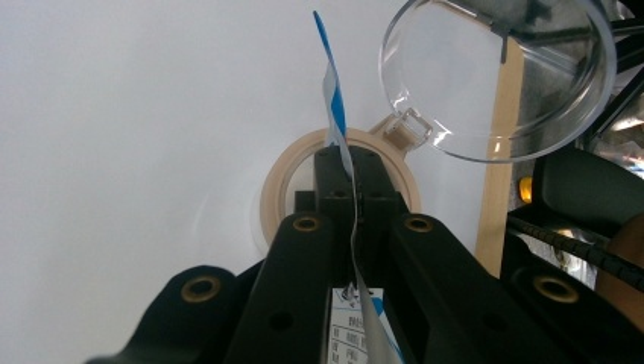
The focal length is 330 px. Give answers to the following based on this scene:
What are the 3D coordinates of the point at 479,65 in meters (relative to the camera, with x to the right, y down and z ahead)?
(0.155, -0.115, 0.323)

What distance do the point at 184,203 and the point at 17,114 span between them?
0.116 m

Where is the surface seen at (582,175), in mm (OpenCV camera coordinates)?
(296, -8, 371)

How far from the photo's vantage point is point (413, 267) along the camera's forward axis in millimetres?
67

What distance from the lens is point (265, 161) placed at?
0.806ft

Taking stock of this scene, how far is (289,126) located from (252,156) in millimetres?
38

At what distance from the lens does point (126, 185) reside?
0.712ft

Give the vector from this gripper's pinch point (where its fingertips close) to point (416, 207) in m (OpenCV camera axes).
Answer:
(0.038, 0.010, 0.055)

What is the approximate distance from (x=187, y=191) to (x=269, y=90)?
0.324 ft

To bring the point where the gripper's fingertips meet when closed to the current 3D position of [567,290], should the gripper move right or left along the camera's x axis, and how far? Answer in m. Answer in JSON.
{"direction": "right", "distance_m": 0.035}

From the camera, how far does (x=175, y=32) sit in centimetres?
24.5

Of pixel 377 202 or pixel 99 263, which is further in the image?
pixel 99 263

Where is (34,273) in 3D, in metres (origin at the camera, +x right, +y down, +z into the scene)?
(-0.171, 0.054, 0.195)

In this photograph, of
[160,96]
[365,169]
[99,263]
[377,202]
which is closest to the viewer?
[377,202]

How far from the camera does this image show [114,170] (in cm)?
21.7

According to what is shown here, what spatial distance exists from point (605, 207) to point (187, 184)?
43.3 cm

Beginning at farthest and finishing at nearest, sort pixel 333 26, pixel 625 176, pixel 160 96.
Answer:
pixel 625 176 > pixel 333 26 > pixel 160 96

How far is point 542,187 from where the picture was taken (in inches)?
14.23

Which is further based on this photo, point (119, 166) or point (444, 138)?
point (119, 166)

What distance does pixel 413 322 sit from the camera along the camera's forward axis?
0.219ft

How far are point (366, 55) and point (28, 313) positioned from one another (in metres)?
0.299

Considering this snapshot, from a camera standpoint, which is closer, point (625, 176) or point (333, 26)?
point (333, 26)

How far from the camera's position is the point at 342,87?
0.905 feet

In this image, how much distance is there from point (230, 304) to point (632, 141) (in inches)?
65.09

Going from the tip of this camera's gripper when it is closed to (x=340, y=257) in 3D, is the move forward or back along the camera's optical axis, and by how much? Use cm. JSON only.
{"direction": "back", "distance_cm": 2.2}

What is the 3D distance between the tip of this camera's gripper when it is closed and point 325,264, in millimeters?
48

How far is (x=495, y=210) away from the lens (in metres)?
0.299
